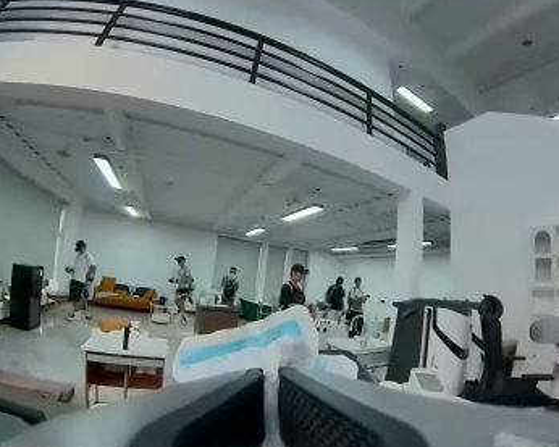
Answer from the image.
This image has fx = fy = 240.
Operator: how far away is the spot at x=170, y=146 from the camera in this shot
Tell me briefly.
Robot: Estimated at 2.72 m.
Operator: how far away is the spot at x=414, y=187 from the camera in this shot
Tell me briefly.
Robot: Estimated at 2.77 m.
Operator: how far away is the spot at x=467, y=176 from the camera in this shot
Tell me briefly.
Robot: Estimated at 2.90 m.
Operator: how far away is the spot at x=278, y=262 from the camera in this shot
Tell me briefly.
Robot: Estimated at 6.31 m.
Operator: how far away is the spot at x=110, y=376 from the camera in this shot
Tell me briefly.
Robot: Estimated at 1.39 m.
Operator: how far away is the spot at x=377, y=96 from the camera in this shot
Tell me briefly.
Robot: Estimated at 2.90 m.
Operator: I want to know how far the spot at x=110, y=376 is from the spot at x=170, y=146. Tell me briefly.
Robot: About 2.48 m.
